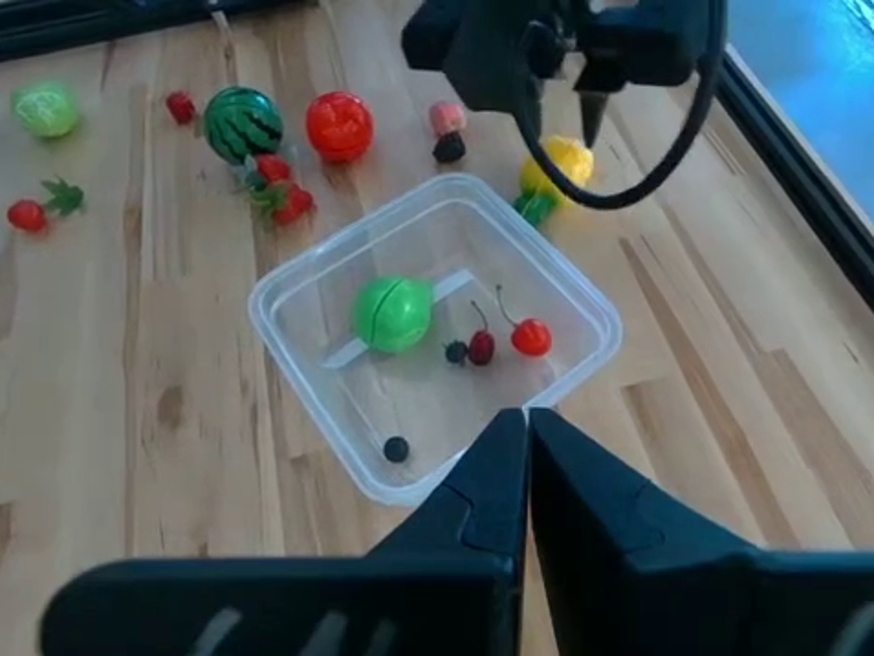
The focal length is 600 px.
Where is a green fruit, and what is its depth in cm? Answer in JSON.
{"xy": [240, 118], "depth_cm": 45.7}
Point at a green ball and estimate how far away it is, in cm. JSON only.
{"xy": [396, 299], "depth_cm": 37.5}
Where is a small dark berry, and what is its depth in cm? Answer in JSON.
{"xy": [396, 449], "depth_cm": 36.4}
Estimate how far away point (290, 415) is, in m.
0.388
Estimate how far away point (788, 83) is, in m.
1.839
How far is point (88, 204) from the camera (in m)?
0.492
